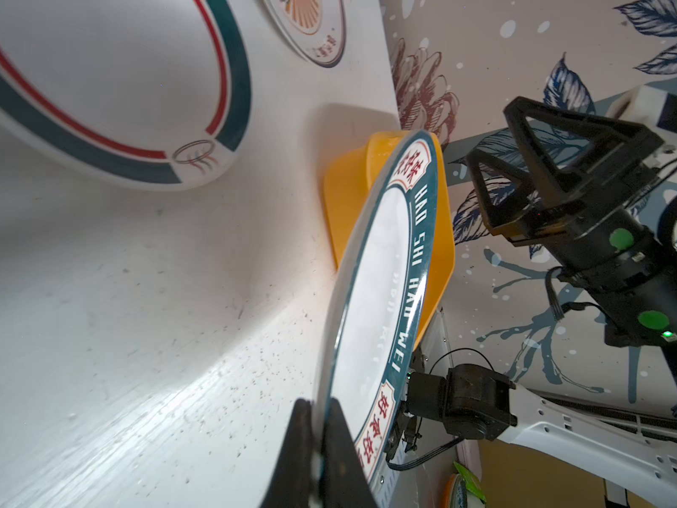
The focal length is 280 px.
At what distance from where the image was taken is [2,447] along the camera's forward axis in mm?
116

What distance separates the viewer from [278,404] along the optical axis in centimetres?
26.0

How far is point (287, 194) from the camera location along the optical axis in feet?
0.944

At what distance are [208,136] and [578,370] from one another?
2.707ft

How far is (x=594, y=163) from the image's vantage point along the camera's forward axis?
20.6 centimetres

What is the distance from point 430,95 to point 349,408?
0.636m

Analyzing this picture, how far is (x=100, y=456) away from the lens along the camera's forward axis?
5.77 inches

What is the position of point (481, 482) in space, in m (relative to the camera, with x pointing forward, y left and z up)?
(0.810, -0.377, -0.571)

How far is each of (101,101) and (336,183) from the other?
21.3cm

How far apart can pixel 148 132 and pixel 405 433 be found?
522 millimetres

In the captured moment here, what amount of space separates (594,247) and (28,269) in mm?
365

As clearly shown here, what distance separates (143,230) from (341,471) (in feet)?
0.567

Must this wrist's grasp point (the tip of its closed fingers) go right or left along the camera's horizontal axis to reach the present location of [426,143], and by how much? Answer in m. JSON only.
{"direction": "right", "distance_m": 0.052}

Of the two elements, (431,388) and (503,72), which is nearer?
(431,388)

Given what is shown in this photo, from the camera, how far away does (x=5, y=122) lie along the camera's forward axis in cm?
11.1

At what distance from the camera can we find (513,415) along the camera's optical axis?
15.73 inches

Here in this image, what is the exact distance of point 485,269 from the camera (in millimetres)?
680

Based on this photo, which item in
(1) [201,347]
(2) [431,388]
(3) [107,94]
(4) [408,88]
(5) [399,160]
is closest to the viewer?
(5) [399,160]

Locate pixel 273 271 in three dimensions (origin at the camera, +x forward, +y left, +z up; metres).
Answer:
(0.264, 0.062, -0.015)

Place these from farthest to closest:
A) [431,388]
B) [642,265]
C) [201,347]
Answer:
[431,388] > [642,265] > [201,347]

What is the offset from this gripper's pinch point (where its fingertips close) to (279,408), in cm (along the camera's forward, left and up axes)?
(16.8, 4.6, -8.4)

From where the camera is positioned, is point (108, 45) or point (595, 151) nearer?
point (108, 45)

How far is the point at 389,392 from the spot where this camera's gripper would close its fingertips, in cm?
12.3

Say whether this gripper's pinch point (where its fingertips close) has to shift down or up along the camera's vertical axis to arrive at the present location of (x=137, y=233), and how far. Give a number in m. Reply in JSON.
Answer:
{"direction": "up", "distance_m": 0.061}

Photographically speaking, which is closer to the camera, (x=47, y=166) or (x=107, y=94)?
(x=47, y=166)

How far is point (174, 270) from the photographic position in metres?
0.185

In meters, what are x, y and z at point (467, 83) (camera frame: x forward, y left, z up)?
(0.575, -0.249, 0.311)
